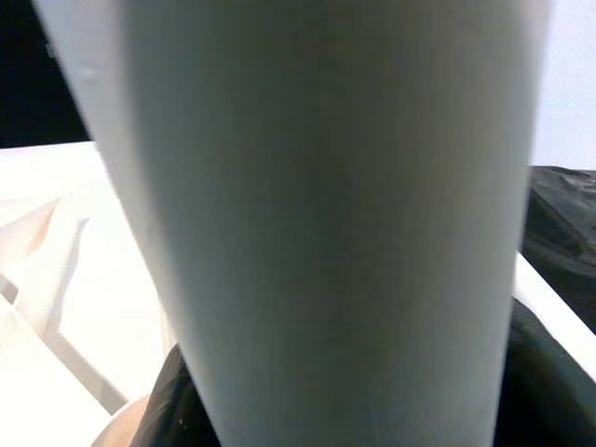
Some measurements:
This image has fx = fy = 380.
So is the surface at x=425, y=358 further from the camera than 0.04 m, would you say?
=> yes
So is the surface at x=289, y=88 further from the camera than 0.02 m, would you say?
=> yes
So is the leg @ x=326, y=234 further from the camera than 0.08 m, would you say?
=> no
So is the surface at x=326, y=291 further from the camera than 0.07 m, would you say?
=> no
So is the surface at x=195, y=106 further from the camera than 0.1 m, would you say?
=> no
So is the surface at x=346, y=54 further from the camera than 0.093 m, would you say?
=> no
